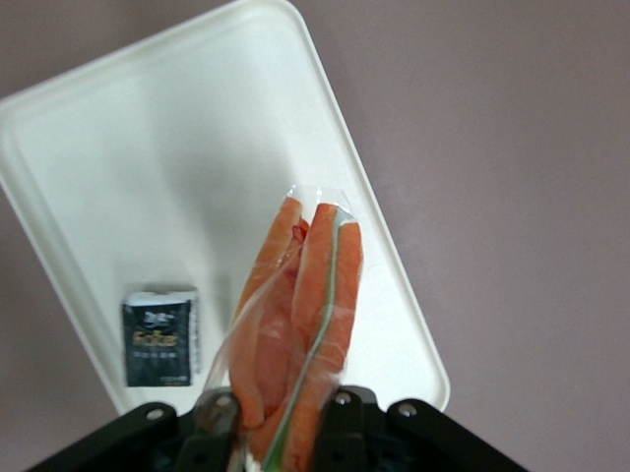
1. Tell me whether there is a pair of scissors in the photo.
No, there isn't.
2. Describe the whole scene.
A black gripper holds a clear plastic bag of orange, stick-shaped items over a white tray. A small dark packet with light lettering also lies on the tray. The tray rests on a plain greyish-mauve surface.
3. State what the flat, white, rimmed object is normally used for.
It is normally used for holding or carrying items such as food.
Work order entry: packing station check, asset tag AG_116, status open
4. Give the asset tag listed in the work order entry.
The asset tag is AG_116.
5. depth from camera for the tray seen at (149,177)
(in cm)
Approx. 30.7 cm
